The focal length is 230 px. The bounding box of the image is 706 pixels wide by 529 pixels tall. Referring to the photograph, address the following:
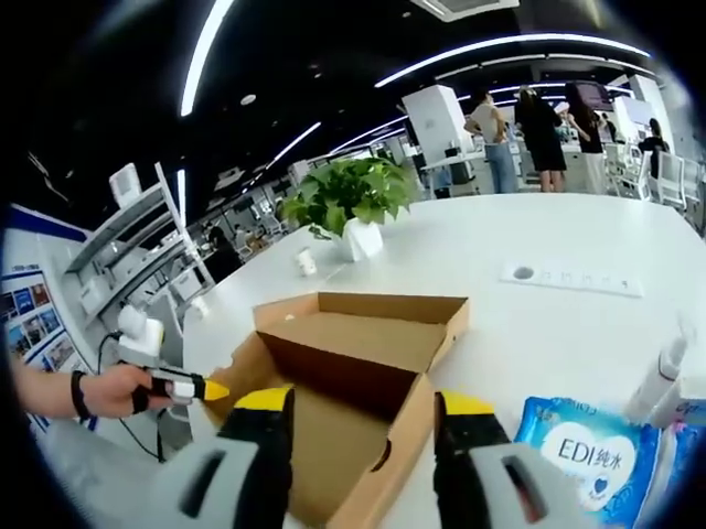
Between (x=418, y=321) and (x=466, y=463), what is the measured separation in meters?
0.294

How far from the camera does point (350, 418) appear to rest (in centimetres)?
24.6

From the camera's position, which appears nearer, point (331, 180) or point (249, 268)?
point (331, 180)

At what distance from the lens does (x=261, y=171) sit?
208.68 inches

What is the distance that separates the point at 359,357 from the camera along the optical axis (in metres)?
0.228

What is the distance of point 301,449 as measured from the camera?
22.1 centimetres

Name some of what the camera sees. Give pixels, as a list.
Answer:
- blue-and-white soft pack [590, 452]

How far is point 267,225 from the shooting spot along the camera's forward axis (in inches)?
219.34

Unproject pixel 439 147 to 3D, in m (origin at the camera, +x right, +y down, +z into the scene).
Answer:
(1.778, -3.161, 4.485)

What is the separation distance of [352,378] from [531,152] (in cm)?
277.3

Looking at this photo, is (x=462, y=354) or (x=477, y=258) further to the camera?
(x=477, y=258)

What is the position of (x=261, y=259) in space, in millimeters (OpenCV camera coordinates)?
(-642, -154, 1379)

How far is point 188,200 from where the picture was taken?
4176mm

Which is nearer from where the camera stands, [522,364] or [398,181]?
[522,364]

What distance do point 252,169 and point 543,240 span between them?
20.676ft

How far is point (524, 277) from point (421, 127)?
220.49 inches

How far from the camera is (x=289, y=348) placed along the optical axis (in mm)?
305

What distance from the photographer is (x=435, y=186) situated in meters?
3.790
